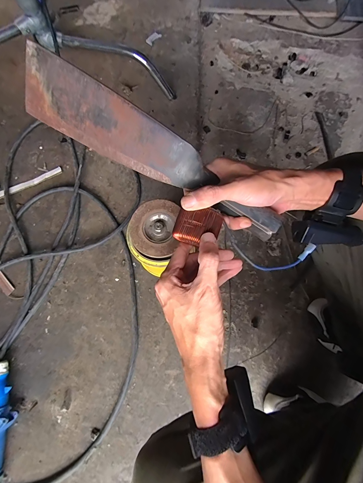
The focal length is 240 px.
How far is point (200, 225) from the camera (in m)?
0.252
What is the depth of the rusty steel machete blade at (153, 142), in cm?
30.2
